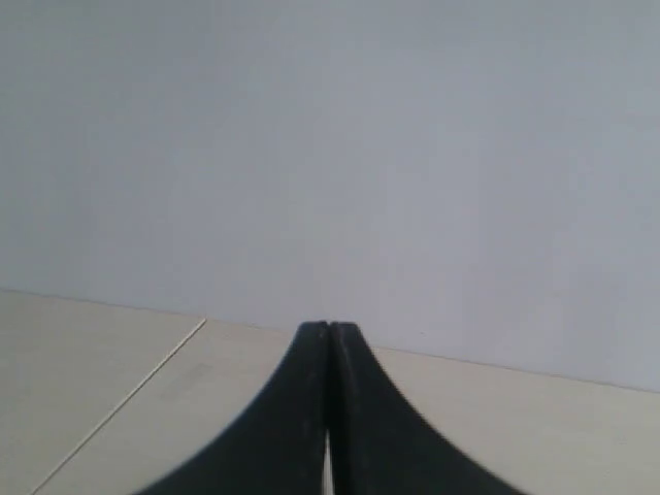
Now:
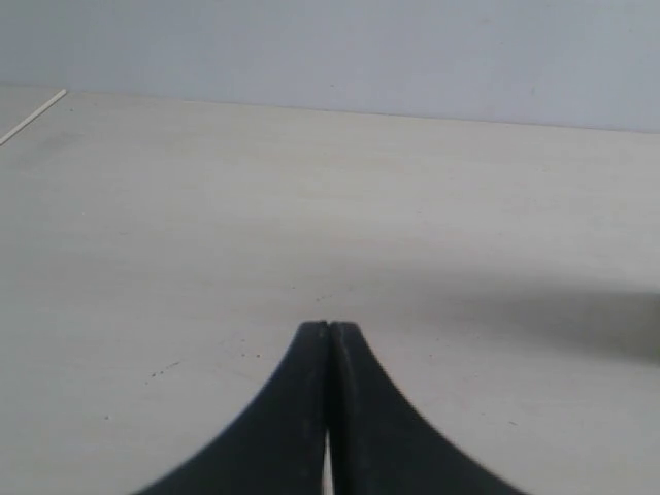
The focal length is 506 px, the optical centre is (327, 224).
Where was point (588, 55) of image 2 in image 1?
[637, 341]
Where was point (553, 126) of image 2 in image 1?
[613, 397]
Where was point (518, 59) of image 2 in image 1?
[573, 339]
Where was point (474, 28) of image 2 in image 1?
[531, 311]
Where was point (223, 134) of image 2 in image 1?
hidden
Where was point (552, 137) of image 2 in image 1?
[612, 410]
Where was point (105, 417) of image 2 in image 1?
out of view
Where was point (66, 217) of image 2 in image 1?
hidden
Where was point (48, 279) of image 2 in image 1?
out of view
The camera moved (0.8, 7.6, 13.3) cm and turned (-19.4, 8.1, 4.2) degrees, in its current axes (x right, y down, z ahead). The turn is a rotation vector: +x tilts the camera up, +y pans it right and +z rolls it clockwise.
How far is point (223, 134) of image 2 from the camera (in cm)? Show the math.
Same point in image 1: hidden, so can't triangulate
Estimated depth ~ 53.1 cm
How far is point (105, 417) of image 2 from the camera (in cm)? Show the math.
Same point in image 1: out of view, so can't triangulate
Estimated depth ~ 26.3 cm
